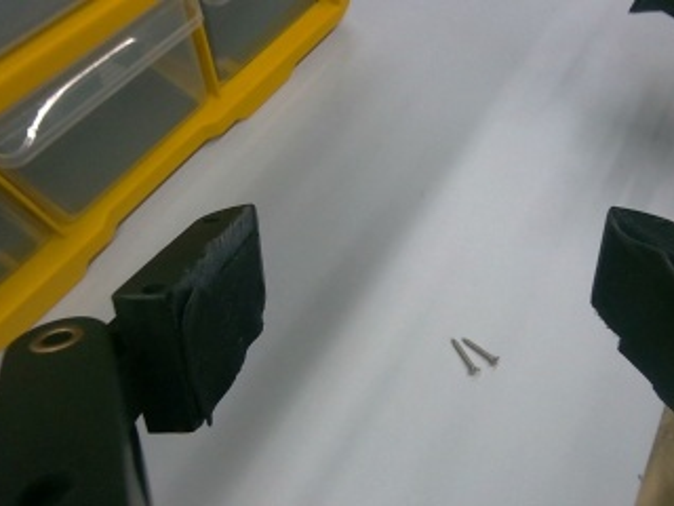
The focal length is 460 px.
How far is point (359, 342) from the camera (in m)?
0.270
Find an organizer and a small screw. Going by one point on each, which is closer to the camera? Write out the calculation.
Organizer: pixel (104, 131), depth ≈ 22.8 cm
Small screw: pixel (489, 357), depth ≈ 27.7 cm
Comparison: 22.8 < 27.7
Closer to the camera: organizer
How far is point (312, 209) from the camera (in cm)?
29.9
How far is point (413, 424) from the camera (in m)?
0.257
